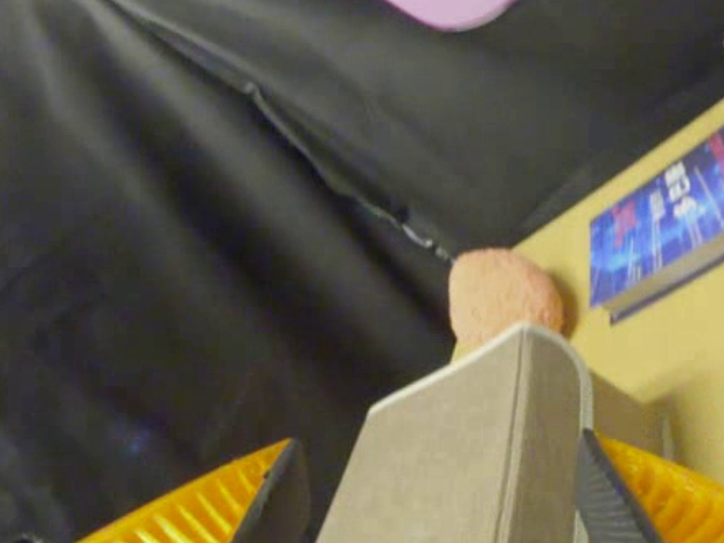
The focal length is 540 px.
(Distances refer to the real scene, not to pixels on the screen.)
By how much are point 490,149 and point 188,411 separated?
67.4cm

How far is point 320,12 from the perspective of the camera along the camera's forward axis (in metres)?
0.825

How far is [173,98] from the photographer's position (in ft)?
2.963

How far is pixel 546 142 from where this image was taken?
83.1cm

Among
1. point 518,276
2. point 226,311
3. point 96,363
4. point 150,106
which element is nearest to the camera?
point 518,276

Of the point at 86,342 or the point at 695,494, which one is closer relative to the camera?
the point at 695,494

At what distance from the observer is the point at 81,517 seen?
0.563 metres

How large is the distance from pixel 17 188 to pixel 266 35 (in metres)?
0.526

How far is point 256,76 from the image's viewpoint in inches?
36.73

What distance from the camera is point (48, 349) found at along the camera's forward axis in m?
0.649

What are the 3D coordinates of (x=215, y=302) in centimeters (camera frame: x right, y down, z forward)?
(-22.4, 5.6, 80.4)

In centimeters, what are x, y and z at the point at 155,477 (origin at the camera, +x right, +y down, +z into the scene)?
(-28.6, 31.8, 64.7)

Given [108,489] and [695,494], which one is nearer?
[695,494]

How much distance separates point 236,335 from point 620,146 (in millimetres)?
698

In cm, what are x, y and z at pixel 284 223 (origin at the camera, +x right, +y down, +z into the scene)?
(-13.5, -9.3, 92.6)

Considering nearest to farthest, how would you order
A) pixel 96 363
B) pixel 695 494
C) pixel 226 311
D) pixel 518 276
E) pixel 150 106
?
pixel 695 494 → pixel 518 276 → pixel 96 363 → pixel 226 311 → pixel 150 106

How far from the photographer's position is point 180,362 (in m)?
0.741

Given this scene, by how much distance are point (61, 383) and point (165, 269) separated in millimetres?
255

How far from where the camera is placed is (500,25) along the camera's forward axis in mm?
728

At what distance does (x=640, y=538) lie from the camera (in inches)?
3.20

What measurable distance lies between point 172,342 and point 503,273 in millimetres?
476

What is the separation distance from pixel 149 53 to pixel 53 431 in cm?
76.5

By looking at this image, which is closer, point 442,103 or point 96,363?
point 96,363
